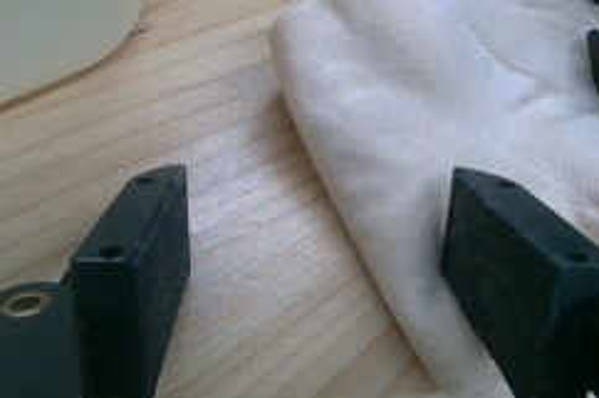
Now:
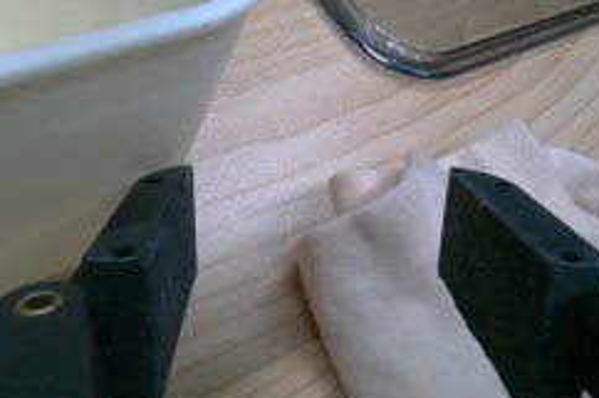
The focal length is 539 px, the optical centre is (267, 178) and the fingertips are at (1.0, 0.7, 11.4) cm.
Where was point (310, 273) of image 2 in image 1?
[283, 63]
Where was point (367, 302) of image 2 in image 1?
[346, 89]
